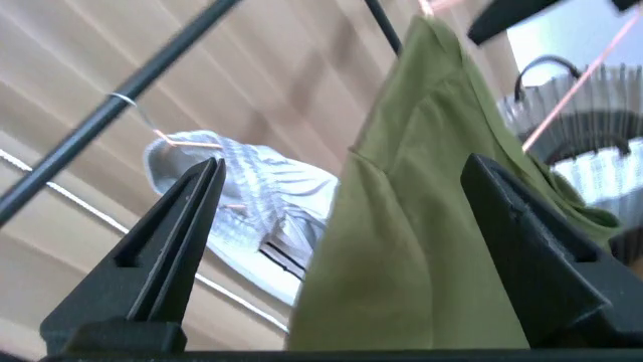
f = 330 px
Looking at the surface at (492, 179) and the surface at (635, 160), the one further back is the surface at (635, 160).
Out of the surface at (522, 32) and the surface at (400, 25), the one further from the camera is the surface at (522, 32).
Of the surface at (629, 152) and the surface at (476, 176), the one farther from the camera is the surface at (629, 152).
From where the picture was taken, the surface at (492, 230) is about 13.2cm away.
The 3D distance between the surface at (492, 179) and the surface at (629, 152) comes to 74.9cm.
